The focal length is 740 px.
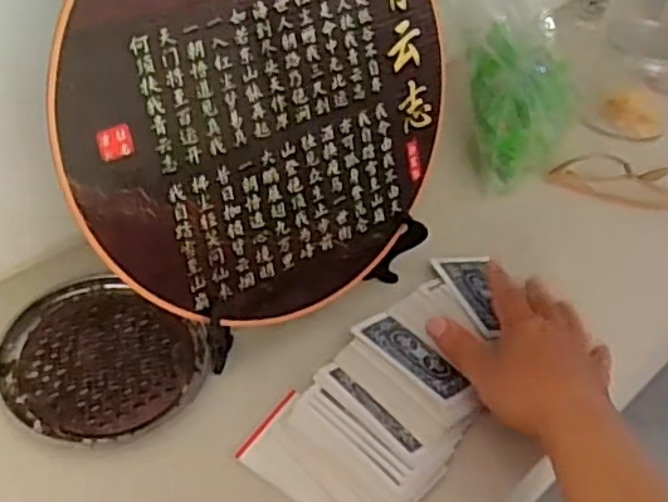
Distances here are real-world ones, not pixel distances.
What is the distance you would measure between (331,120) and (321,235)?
8.2cm

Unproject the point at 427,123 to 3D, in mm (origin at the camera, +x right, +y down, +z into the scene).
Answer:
(69, -98, 577)

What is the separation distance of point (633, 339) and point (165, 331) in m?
0.758

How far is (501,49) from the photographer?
0.711m

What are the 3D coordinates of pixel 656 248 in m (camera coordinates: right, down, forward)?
(0.438, -0.006, 1.084)

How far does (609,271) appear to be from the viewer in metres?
1.087

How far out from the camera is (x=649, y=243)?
3.549 feet

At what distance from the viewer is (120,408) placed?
19.75 inches

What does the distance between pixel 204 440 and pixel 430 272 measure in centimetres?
23.7

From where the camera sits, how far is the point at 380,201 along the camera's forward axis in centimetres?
56.1

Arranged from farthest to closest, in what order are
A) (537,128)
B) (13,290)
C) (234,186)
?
1. (537,128)
2. (13,290)
3. (234,186)

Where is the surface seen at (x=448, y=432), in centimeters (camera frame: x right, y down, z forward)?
(7.3, 11.8, 50.9)

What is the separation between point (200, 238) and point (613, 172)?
1.505 ft

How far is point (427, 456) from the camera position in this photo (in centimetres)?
49.3

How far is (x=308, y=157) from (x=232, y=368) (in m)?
0.161

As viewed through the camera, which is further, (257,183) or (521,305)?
(521,305)

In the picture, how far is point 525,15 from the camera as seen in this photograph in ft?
2.532

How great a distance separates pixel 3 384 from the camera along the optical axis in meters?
0.504

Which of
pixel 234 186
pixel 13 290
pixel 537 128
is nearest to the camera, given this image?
pixel 234 186

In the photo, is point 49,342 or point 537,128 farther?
point 537,128

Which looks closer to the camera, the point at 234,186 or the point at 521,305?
the point at 234,186

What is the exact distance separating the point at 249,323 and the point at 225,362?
38 mm

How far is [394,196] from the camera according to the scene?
1.872 feet
